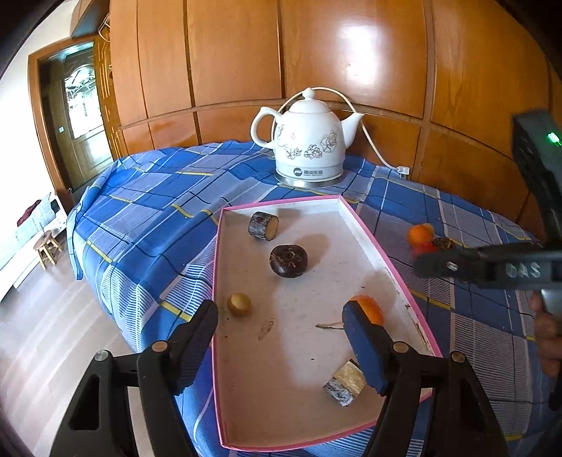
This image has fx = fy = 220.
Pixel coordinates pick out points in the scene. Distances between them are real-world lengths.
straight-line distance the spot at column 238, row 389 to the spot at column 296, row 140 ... 15.2 in.
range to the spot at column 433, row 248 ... 10.1 in.
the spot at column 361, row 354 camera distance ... 3.2 in.
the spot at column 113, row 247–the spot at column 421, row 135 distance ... 28.0 in.
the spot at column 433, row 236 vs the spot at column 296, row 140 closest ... The spot at column 433, row 236.
